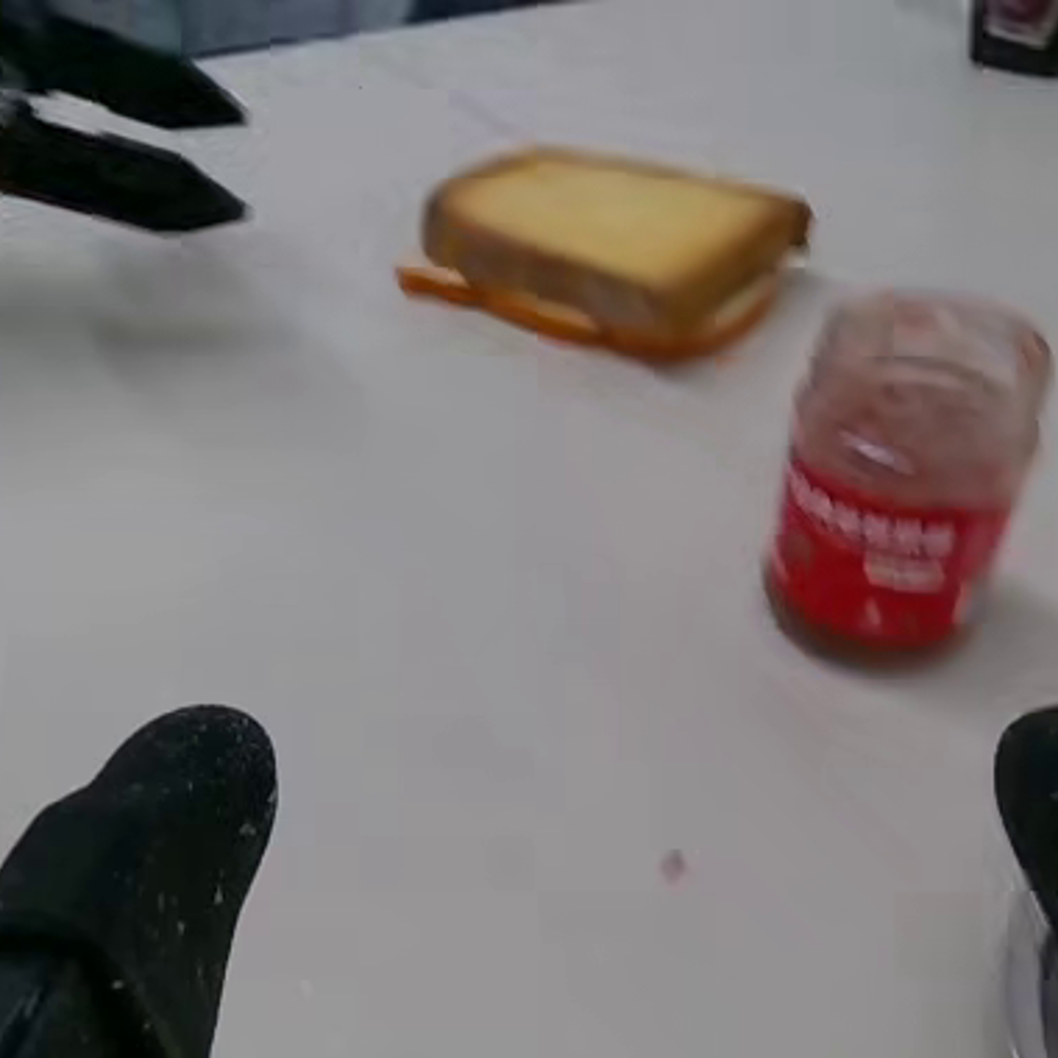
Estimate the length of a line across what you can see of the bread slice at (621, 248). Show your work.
Physical size ≈ 13.6 cm
Opposite edges: (430, 206), (762, 279)
Size in the image = √((762 - 430)² + (279 - 206)²) = 340 px
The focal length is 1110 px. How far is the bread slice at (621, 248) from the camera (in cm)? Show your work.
Depth = focal length × physical size / size in the image = 1110 × 13.6 / 340 = 44.4 cm
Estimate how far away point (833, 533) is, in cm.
27.2
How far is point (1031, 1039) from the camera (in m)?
0.194
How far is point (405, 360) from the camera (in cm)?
40.9
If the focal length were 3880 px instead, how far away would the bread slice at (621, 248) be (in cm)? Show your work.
Depth = focal length × physical size / size in the image = 3880 × 13.6 / 340 = 155.2 cm
